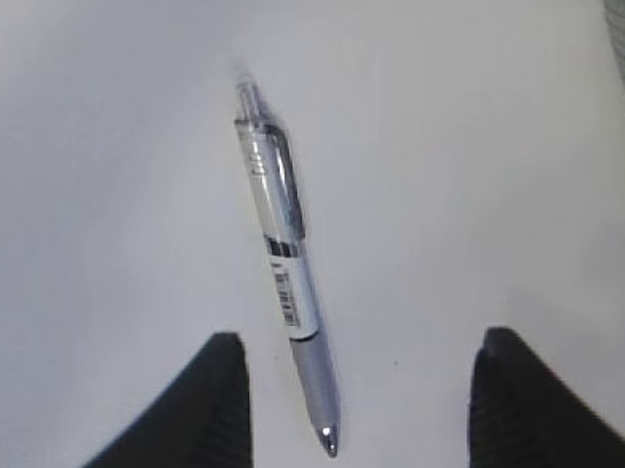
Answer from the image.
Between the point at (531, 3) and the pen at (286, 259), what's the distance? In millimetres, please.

126 mm

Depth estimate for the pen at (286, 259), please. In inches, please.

It's 11.0 in away.

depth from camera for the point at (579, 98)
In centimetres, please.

It's 28.7 cm away.

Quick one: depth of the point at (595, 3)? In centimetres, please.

About 27.5 cm from the camera.

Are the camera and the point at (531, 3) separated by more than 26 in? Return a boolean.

false

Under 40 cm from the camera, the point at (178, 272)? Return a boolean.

true

